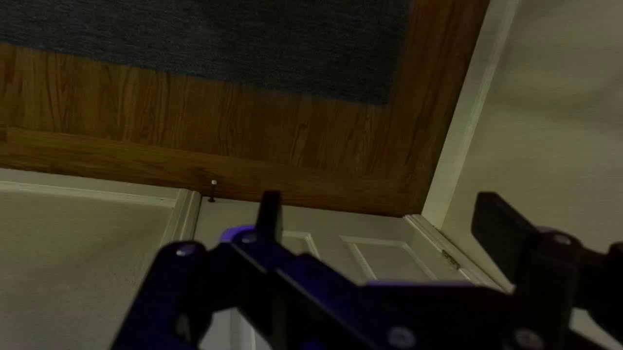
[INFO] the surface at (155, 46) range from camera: 46.4 inches
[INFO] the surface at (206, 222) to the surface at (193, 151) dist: 11.7 inches
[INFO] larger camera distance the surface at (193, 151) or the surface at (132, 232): the surface at (193, 151)
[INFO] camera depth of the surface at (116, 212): 43.4 inches
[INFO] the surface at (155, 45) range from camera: 46.3 inches
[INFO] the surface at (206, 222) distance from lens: 46.4 inches
